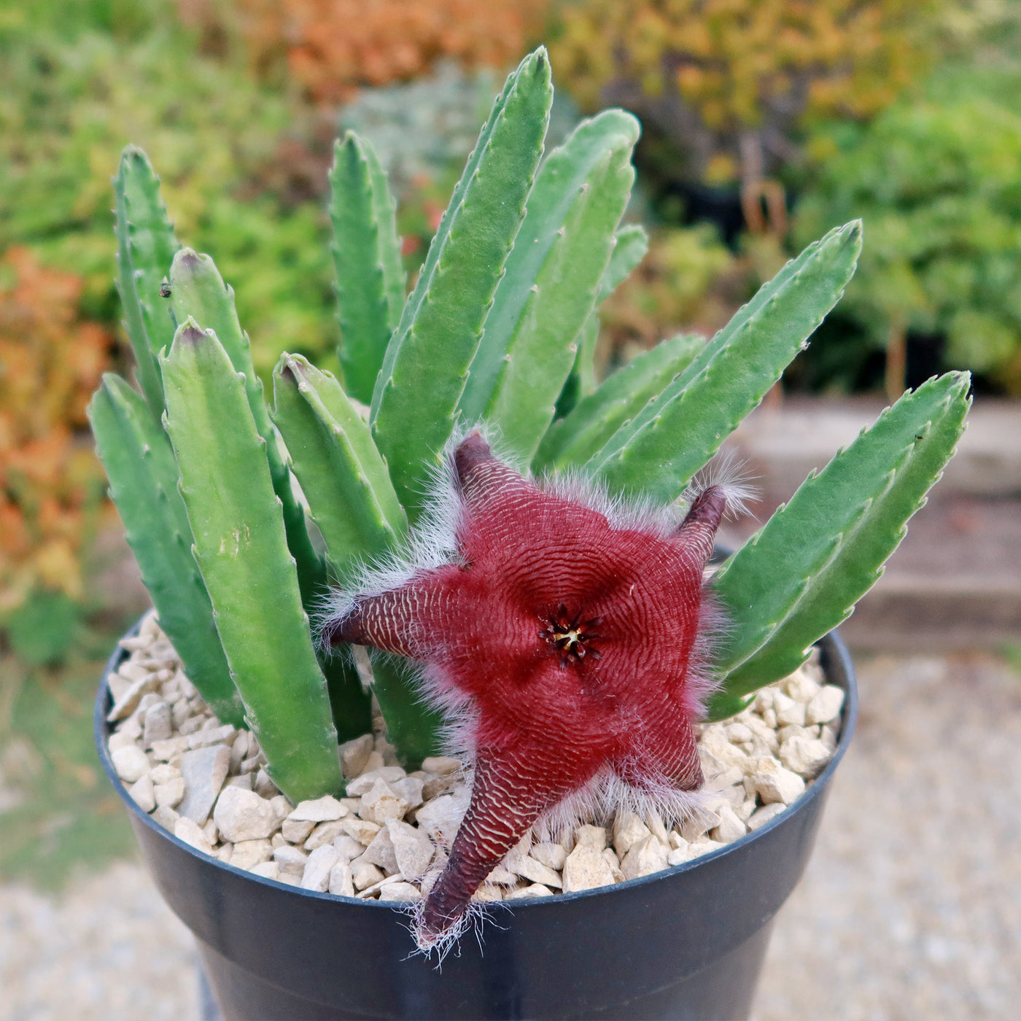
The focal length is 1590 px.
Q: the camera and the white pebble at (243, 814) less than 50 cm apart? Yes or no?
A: Yes.
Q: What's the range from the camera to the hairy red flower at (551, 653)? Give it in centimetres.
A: 27.2 cm.
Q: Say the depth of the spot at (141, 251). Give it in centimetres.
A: 30.9 cm.
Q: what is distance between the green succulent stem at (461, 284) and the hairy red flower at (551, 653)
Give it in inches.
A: 2.6 in.
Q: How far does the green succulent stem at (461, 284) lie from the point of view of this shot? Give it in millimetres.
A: 280 mm.
